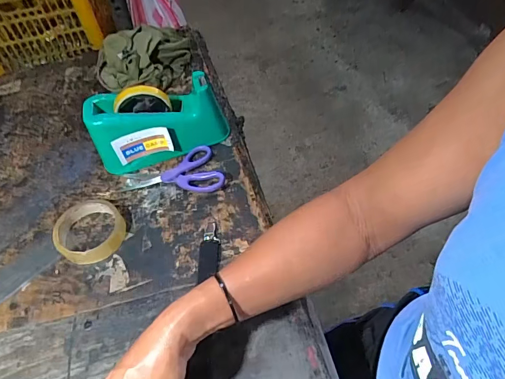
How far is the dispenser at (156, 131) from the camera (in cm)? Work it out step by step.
Opposite edges: (92, 141), (216, 99)
True span ≈ 20.1 cm
Span in pixels = sqrt((216 - 92)^2 + (141 - 99)^2) = 131 px
Focal length ≈ 390 px
Distance = focal length * true span / span in pixels = 390 * 20.1 / 131 = 59.8 cm
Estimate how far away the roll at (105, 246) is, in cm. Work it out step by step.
Opposite edges: (52, 232), (126, 232)
True span ≈ 10.5 cm
Span in pixels = 126 - 52 = 74 px
Distance = focal length * true span / span in pixels = 390 * 10.5 / 74 = 55.3 cm
